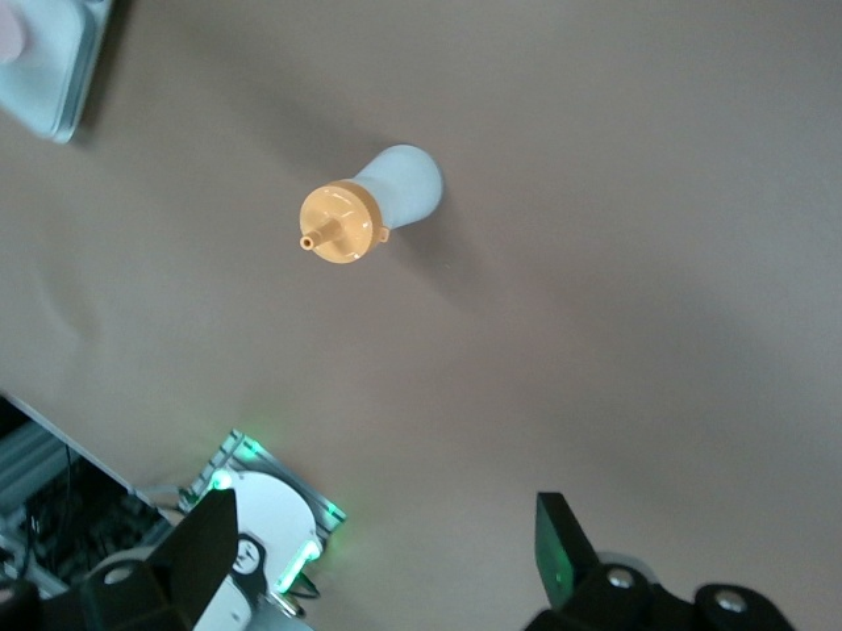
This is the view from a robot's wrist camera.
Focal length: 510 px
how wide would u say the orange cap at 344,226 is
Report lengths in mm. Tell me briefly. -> Probably around 57 mm.
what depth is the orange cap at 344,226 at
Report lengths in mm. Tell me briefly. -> About 335 mm.
